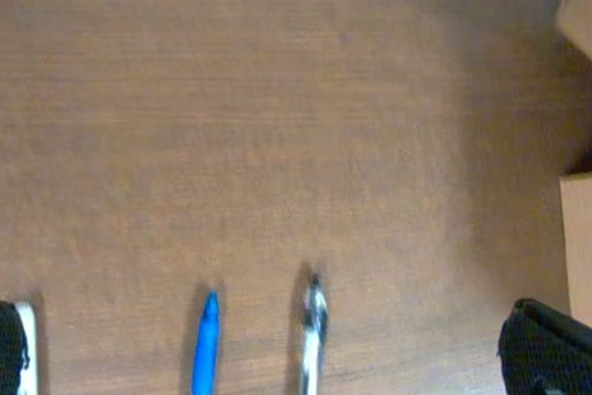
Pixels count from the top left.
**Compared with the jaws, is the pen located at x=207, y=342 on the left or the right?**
Left

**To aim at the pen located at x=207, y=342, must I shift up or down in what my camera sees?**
Down

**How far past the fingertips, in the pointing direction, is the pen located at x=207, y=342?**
130 mm

